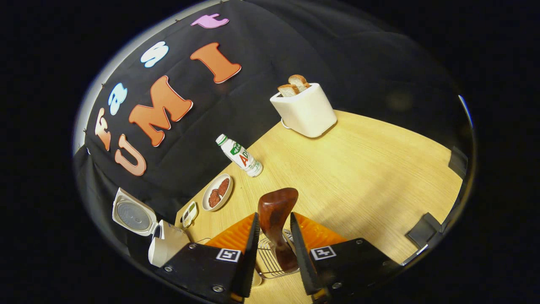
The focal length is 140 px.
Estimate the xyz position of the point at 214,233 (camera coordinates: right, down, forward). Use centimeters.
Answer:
(-19.9, 31.3, 36.3)

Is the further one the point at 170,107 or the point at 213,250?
the point at 170,107

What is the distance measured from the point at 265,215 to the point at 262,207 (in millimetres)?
11

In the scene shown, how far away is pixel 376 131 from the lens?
25.3 centimetres

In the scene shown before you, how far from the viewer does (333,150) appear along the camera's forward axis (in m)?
0.317

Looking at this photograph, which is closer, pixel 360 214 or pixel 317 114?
pixel 360 214

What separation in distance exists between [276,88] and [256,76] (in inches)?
5.09

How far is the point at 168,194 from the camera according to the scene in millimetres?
734

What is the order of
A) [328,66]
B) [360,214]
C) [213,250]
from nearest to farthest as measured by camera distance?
[213,250]
[360,214]
[328,66]

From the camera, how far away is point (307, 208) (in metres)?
0.250

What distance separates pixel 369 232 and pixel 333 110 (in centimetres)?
34.7

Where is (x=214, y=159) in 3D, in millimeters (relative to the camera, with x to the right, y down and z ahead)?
(-328, 33, 727)

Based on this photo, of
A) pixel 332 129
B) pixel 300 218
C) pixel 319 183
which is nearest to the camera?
pixel 300 218

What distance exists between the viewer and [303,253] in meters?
0.069

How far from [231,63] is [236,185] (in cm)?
65.4

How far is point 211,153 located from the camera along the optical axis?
70.4cm

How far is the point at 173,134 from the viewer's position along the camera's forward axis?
0.577 m

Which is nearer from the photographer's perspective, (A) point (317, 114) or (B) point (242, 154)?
(A) point (317, 114)

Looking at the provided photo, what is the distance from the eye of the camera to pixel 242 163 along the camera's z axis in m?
0.416

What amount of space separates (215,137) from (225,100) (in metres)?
0.226

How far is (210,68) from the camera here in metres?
0.481

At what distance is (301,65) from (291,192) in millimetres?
728

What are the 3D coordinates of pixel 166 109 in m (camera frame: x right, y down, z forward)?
(-0.544, -0.265, 0.498)
